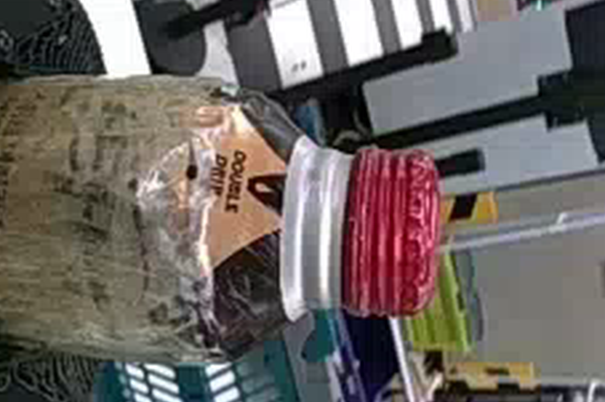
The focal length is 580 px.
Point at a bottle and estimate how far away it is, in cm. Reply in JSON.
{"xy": [86, 216], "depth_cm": 12.0}
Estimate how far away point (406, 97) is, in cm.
209.3
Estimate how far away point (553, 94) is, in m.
1.145
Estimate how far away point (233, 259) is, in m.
0.122
